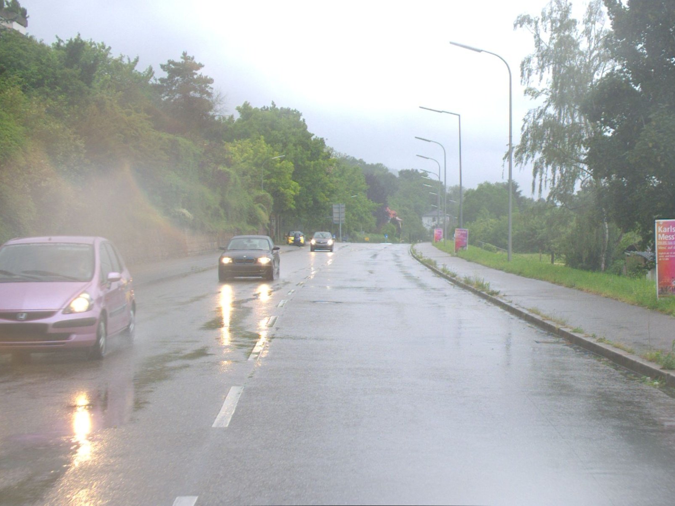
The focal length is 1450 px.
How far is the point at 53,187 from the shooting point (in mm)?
40271

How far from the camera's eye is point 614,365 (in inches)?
705

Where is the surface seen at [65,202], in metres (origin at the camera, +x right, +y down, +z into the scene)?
(-7.49, -1.39, 39.87)

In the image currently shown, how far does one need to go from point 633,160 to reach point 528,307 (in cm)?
1673

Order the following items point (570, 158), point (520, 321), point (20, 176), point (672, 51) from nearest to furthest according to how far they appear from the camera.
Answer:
point (520, 321), point (20, 176), point (672, 51), point (570, 158)

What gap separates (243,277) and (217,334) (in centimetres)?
2529

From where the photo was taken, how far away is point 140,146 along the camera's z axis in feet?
151

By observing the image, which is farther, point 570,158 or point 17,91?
point 570,158

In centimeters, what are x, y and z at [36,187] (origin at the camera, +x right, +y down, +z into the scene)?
(-817, -178, 3936)

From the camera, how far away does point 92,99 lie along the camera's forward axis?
154ft

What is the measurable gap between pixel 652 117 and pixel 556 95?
36342mm

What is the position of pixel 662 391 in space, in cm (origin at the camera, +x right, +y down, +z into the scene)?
(337, 143, 1496)

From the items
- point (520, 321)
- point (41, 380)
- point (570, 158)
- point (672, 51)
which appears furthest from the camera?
point (570, 158)

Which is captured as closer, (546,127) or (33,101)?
(33,101)

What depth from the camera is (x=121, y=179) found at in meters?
45.8

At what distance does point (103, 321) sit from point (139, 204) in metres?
38.3

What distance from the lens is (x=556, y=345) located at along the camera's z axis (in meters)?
21.0

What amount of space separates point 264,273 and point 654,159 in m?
12.7

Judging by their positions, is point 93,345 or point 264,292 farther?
point 264,292

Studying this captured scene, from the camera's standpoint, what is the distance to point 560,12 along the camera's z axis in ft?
248

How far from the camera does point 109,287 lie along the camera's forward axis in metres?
18.1

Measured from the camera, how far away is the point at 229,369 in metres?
16.2

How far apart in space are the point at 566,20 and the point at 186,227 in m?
22.6
